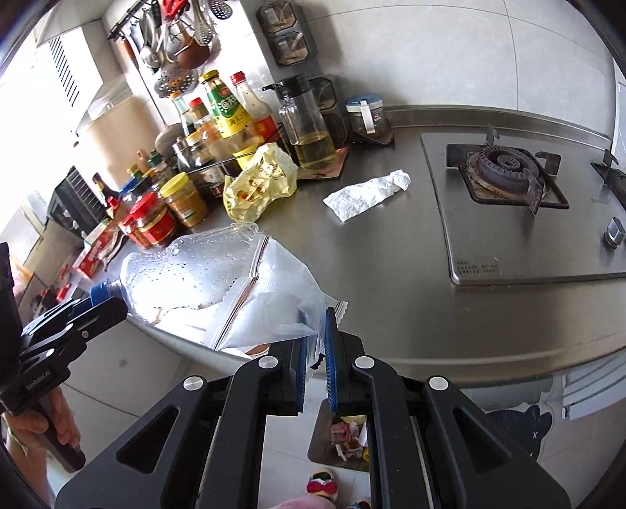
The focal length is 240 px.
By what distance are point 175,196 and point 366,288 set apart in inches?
16.47

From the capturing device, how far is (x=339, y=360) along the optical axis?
0.081 m

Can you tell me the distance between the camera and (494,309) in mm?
189

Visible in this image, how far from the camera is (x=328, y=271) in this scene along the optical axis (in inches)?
11.47

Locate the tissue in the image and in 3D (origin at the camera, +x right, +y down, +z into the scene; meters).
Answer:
(366, 193), at (0.082, -0.098, 0.355)

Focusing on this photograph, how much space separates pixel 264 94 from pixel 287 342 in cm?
53.9

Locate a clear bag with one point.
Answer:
(273,305)

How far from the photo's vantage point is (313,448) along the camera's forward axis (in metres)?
0.492

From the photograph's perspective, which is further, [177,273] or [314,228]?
[314,228]

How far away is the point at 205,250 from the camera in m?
0.133

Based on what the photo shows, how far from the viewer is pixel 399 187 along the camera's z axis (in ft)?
1.146

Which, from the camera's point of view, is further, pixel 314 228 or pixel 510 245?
pixel 314 228

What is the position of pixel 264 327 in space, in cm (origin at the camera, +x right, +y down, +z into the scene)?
(-2.2, 3.1, 10.4)

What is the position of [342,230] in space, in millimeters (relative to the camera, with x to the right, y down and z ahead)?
(43, -38, 333)

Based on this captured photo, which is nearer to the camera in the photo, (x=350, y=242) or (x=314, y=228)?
(x=350, y=242)

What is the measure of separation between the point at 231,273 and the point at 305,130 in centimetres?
37.6

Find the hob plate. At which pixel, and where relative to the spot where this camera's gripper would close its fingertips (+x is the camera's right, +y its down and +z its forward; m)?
(504, 219), offset (0.254, -0.087, 0.112)

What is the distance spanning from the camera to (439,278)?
0.775 ft

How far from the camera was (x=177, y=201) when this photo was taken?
441mm

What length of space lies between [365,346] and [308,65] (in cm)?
62.8
